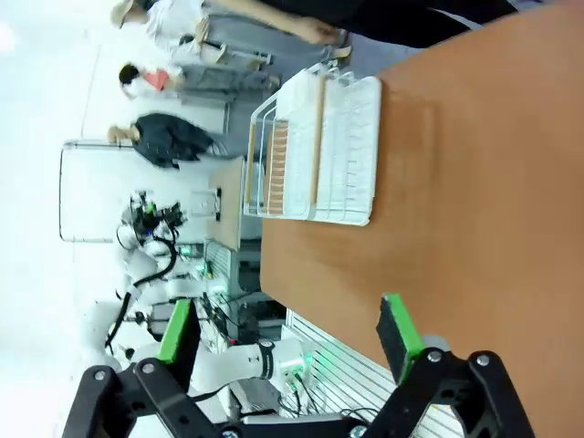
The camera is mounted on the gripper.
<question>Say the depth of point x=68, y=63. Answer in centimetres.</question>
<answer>235 cm or so.</answer>
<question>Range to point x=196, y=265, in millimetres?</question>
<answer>Point x=196, y=265 sits about 2767 mm away.</answer>
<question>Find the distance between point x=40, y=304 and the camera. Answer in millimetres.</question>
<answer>It's roughly 2339 mm from the lens.</answer>
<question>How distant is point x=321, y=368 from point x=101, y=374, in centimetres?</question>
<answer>Roughly 92 cm.</answer>
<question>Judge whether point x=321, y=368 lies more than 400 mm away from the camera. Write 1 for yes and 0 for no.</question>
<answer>1</answer>
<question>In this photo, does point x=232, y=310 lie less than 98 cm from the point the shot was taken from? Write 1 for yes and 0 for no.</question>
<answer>0</answer>
